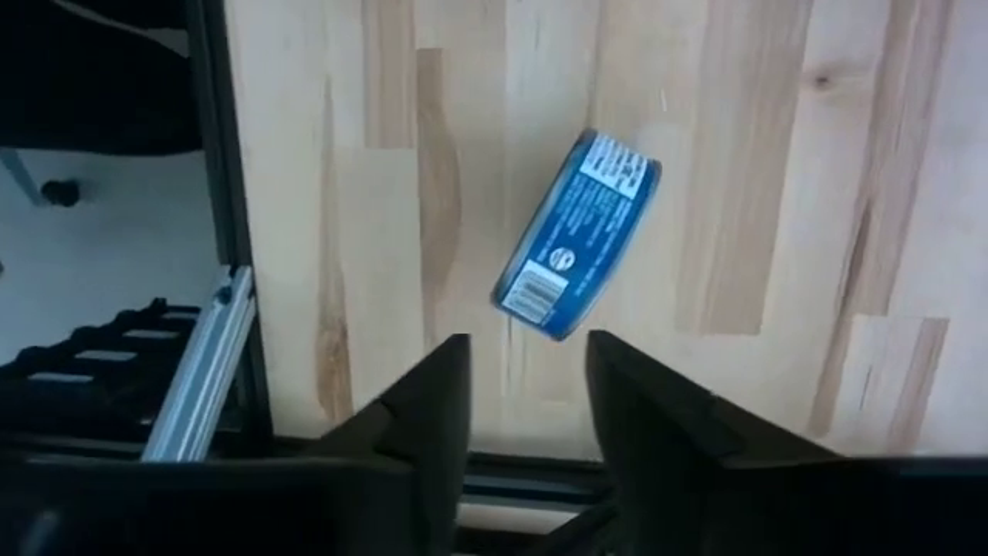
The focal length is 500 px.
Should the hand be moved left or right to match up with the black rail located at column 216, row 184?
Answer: Left!
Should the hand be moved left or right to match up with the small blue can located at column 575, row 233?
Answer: Right!
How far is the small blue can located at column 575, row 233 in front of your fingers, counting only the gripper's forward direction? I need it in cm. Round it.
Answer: Roughly 7 centimetres.
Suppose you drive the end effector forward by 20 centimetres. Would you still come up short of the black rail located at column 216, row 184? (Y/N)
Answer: N
